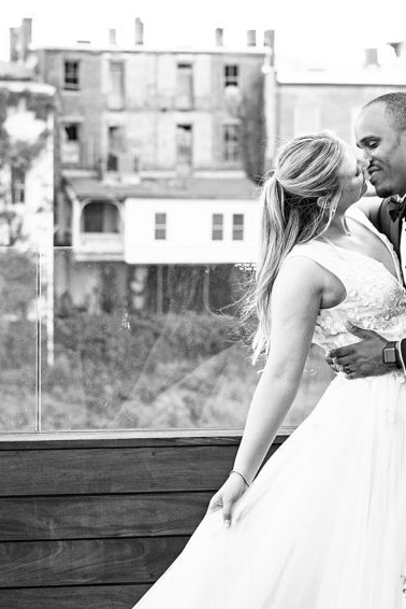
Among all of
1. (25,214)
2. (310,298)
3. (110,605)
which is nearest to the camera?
(310,298)

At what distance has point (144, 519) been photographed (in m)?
3.06

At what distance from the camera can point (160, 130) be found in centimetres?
5421

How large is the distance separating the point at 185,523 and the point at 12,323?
60cm

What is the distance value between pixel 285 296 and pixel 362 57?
51.8 meters

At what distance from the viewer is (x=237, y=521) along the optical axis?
105 inches

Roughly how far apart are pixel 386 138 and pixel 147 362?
0.84m

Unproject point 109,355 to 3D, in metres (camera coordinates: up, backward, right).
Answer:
(-0.12, -3.15, -0.22)

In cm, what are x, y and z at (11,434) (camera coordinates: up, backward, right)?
(-29, -307, -43)

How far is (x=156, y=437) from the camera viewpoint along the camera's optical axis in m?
3.07

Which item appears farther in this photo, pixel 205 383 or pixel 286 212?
pixel 205 383

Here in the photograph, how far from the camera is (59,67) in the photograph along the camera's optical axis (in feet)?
166

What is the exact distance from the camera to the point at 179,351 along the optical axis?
10.4 feet

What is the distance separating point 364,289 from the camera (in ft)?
8.53

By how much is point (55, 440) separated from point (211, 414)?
369 mm

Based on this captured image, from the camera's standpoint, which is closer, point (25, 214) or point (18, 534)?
point (18, 534)

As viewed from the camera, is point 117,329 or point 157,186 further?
point 157,186

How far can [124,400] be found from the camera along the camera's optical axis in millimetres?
3138

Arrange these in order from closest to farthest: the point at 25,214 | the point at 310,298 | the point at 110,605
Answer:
the point at 310,298 < the point at 110,605 < the point at 25,214

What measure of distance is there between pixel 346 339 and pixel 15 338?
33.0 inches

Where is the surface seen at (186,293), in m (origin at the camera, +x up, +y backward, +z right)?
(0.03, -3.17, -0.04)

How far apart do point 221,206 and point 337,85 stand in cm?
657

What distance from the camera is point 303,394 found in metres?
3.21
